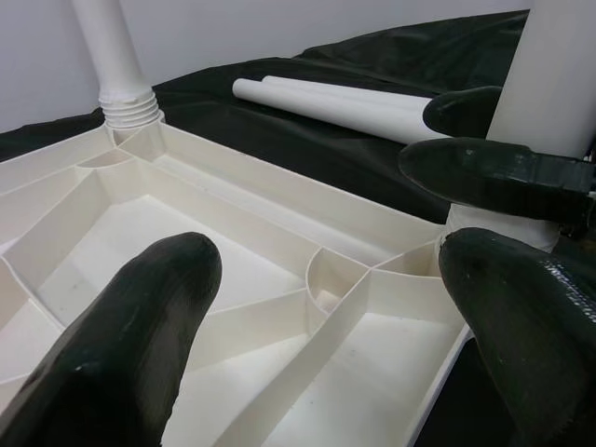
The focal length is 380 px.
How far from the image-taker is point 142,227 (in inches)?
12.14

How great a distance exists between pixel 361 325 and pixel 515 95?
140 mm

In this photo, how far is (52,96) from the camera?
495 millimetres

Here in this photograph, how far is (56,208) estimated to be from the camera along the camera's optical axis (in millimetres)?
280

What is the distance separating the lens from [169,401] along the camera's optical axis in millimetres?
71

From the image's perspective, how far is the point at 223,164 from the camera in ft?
1.15

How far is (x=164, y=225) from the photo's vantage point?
0.31 meters

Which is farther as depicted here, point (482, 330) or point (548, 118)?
point (548, 118)

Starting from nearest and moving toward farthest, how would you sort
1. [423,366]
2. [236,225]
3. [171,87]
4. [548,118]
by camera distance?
[548,118], [423,366], [236,225], [171,87]

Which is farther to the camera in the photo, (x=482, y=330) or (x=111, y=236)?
(x=111, y=236)

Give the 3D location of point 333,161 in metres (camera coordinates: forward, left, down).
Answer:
(0.383, -0.033, -0.062)

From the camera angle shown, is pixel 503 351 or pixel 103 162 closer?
pixel 503 351

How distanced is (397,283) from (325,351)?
0.05 m

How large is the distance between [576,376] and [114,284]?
0.259ft

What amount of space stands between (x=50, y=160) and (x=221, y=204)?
20.6 centimetres

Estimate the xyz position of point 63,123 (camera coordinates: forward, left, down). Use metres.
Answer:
(0.470, 0.297, -0.125)

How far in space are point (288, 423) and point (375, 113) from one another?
1.001 ft

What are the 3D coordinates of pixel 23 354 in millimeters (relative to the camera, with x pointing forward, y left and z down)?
(215, 159, 75)

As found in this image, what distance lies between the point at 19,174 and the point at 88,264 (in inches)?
5.91

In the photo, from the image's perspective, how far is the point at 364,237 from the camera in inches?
10.81

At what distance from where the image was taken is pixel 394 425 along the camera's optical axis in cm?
17.2

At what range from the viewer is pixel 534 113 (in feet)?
0.42

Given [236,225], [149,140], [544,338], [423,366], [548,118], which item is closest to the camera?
[544,338]
